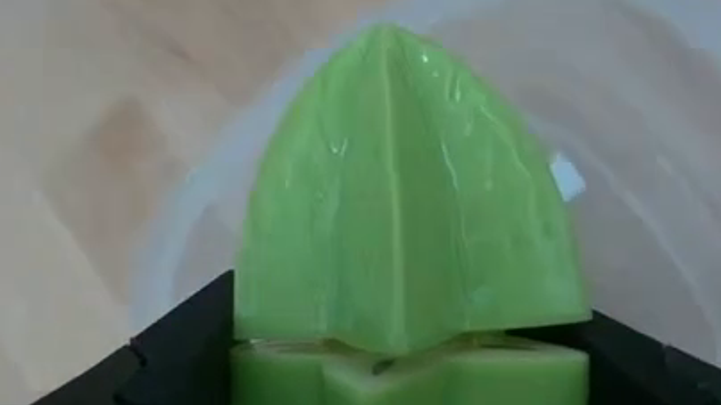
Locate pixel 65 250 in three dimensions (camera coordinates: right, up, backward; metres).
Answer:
(-0.106, -0.017, -0.202)

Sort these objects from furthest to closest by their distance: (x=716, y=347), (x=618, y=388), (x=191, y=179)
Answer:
(x=191, y=179), (x=716, y=347), (x=618, y=388)

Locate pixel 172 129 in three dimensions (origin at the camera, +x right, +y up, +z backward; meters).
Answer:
(-0.066, 0.025, -0.198)

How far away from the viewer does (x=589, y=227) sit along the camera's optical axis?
0.556 feet

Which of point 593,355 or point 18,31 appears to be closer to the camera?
point 593,355

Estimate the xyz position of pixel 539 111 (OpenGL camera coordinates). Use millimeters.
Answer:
(53, 27, -175)

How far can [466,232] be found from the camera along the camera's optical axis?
0.267 feet

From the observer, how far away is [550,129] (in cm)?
17.4

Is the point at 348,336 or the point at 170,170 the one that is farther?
the point at 170,170

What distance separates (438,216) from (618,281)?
4.26 inches

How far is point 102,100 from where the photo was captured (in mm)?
204

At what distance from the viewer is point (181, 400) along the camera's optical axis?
65 mm

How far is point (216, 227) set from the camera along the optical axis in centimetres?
19.2

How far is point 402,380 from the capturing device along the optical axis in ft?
0.246

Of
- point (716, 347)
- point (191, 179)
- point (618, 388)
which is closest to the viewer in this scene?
point (618, 388)

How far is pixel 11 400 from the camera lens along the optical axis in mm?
201

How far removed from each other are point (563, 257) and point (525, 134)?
0.018 meters

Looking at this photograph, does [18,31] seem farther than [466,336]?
Yes

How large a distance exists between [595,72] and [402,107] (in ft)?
0.372

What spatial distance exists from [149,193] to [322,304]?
0.136 metres

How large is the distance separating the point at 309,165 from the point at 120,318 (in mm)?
142

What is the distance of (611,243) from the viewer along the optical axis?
16.8 centimetres

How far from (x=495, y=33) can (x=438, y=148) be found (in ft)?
0.365
